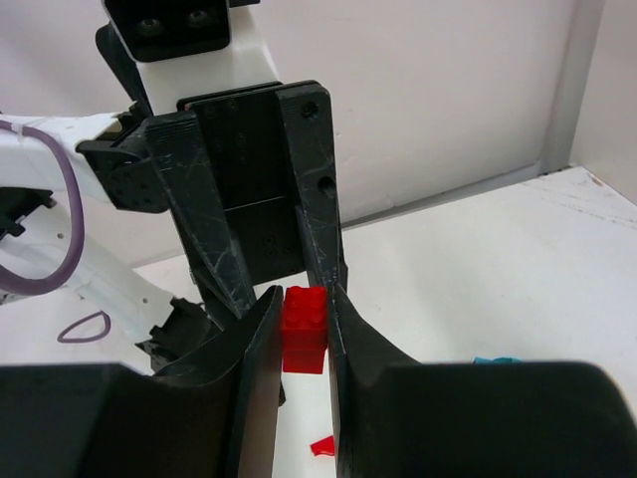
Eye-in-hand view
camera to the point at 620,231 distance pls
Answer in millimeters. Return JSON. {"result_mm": 636}
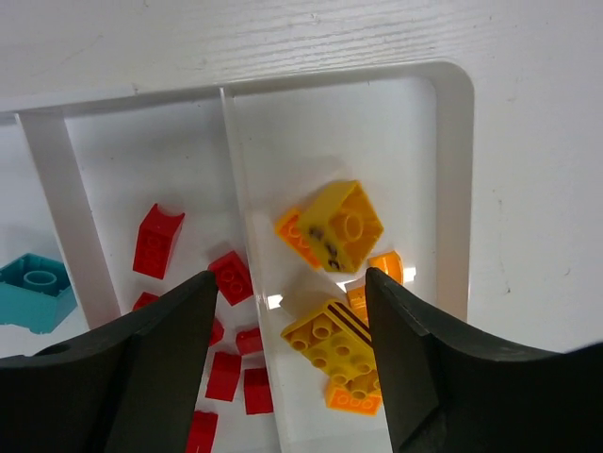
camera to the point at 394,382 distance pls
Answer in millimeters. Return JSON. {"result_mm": 103}
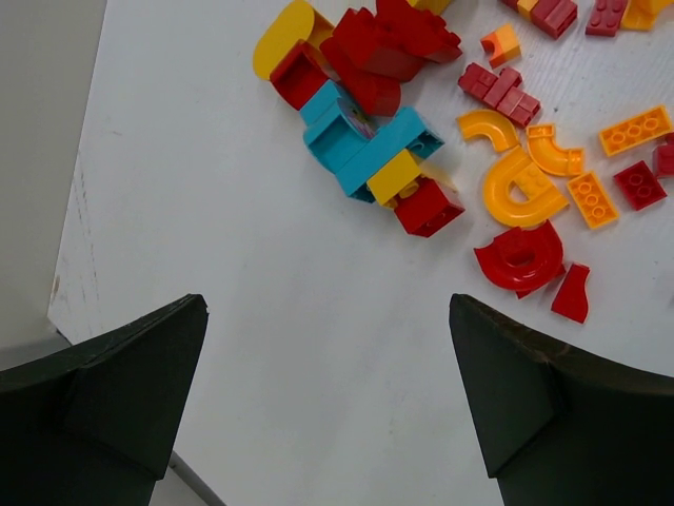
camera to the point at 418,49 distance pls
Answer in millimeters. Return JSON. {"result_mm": 255}
